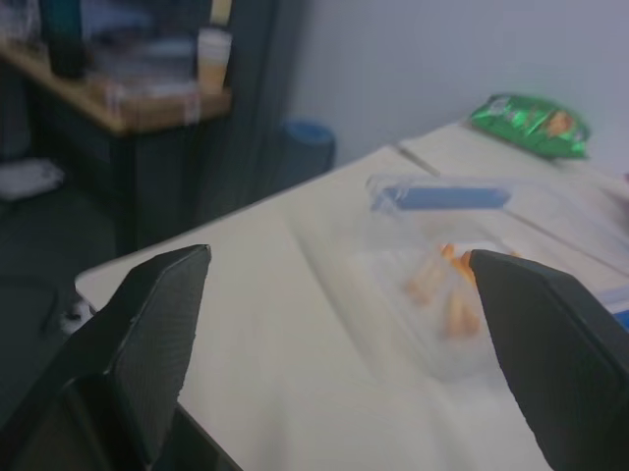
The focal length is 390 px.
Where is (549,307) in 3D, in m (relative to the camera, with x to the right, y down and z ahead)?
(0.043, 0.013, 0.071)

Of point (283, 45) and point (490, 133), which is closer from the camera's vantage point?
point (490, 133)

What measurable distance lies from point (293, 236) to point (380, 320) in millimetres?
105

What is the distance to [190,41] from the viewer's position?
33.75 inches

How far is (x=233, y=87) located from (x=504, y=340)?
991 mm

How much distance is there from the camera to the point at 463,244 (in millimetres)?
362

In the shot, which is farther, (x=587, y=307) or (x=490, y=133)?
(x=490, y=133)

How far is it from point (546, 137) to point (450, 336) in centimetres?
53.2

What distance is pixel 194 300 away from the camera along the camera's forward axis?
0.293ft

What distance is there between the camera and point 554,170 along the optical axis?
60.1 centimetres

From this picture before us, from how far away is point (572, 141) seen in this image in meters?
0.63

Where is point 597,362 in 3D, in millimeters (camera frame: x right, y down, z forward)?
(44, 20, 60)

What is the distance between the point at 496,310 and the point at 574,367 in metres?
0.03

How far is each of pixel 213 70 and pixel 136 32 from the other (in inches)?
6.98

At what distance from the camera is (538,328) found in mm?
73

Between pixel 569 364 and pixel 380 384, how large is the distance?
18.1 cm

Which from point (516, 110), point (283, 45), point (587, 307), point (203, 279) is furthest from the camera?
point (283, 45)

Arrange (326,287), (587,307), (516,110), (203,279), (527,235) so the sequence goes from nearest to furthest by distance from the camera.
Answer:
(587,307)
(203,279)
(326,287)
(527,235)
(516,110)

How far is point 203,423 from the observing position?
0.650 ft

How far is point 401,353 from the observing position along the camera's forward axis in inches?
9.97

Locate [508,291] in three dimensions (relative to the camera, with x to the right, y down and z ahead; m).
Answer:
(0.043, 0.012, 0.085)

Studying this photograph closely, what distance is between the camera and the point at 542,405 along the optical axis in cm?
7.2

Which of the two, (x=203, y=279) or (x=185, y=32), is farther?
(x=185, y=32)
